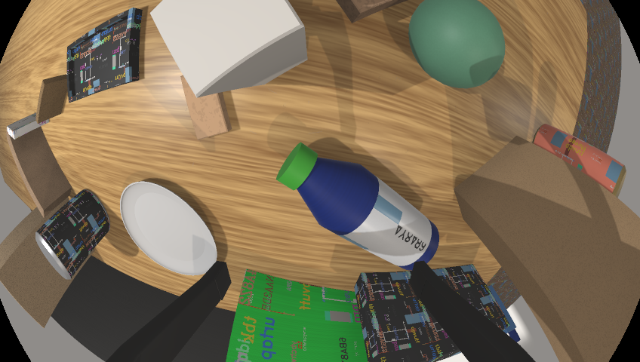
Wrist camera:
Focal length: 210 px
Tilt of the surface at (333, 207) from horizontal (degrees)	25
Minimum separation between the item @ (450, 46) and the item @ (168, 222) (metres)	0.216
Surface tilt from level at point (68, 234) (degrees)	90
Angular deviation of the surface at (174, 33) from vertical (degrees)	90
